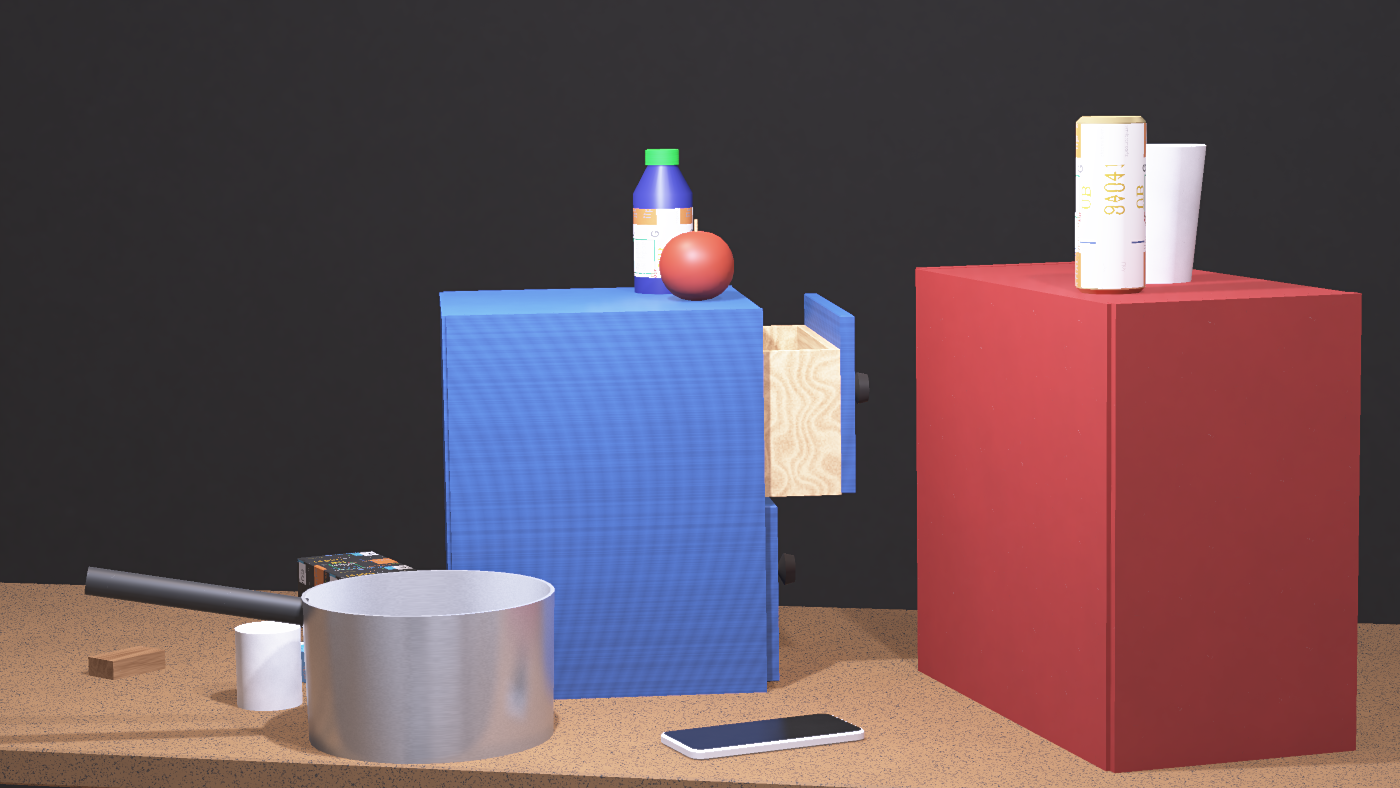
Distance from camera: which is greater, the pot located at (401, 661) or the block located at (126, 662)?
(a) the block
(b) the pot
a
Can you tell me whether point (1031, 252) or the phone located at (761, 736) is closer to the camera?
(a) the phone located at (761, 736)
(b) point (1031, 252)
a
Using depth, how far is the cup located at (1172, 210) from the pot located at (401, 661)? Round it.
2 feet
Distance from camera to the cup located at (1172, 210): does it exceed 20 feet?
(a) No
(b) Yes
a
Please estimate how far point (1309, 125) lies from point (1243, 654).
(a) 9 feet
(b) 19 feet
a
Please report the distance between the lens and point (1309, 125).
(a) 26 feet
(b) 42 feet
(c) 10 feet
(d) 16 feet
d
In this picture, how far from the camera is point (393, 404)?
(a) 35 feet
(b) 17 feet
b
